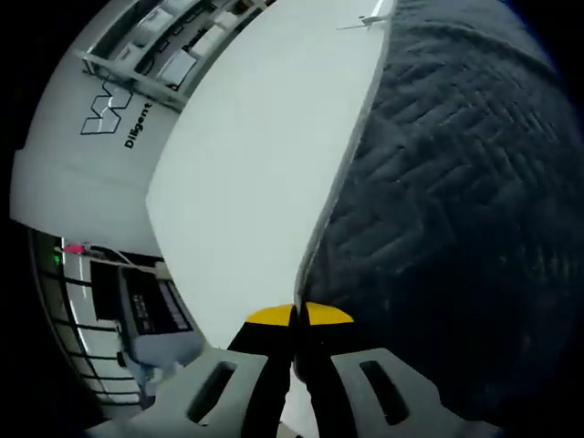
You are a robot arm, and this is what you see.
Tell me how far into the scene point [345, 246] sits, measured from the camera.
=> 12.1 centimetres
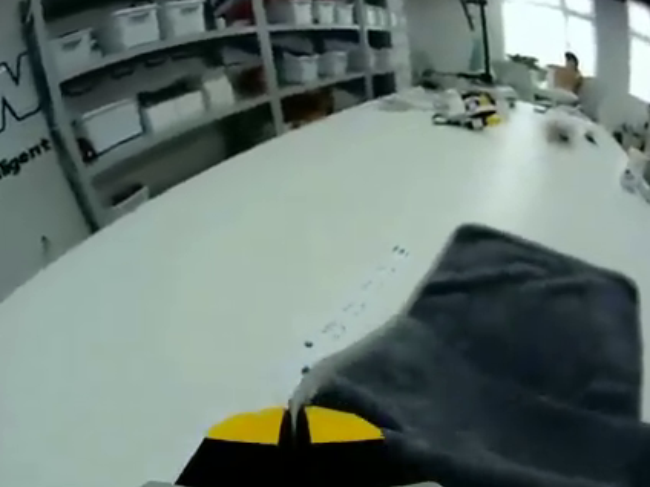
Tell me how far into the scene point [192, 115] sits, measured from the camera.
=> 209.6 centimetres
